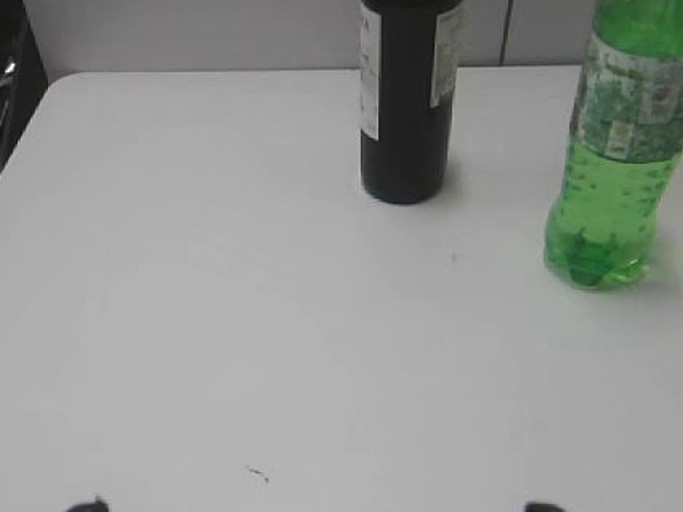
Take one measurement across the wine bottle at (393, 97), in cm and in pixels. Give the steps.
True span ≈ 5.5 cm
Endpoints: (361, 97), (452, 97)
Apparent span = 452 - 361 = 91 px
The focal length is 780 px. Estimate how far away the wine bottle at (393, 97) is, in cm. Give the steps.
Depth = focal length · true span / apparent span = 780 · 5.5 / 91 = 47.1 cm
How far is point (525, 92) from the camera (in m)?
0.619
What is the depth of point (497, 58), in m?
0.643
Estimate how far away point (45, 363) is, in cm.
43.3
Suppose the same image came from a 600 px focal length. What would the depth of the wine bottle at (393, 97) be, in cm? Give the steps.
Depth = focal length · true span / apparent span = 600 · 5.5 / 91 = 36.3 cm
